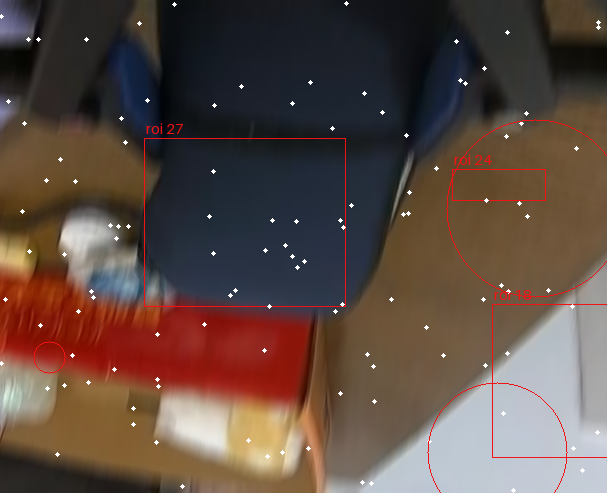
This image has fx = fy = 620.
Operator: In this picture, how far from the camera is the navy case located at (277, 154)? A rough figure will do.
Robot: Roughly 126 millimetres.
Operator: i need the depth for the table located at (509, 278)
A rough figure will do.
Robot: Roughly 316 millimetres.
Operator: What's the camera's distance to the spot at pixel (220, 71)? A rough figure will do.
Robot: Roughly 118 millimetres.
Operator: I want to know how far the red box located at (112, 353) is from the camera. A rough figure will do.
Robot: Roughly 327 millimetres.
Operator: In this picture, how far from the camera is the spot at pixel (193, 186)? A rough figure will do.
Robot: Roughly 130 millimetres.
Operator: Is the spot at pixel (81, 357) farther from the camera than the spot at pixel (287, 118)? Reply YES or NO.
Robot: YES.
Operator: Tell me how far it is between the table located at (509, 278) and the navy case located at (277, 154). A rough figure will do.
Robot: Roughly 224 millimetres.
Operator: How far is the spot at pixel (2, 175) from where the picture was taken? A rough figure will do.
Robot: Roughly 304 millimetres.
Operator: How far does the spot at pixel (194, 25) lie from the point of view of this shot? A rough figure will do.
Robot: Roughly 117 millimetres.
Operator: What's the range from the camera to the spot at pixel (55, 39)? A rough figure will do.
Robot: Roughly 75 millimetres.
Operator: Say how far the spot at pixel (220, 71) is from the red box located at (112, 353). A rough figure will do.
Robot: Roughly 245 millimetres.
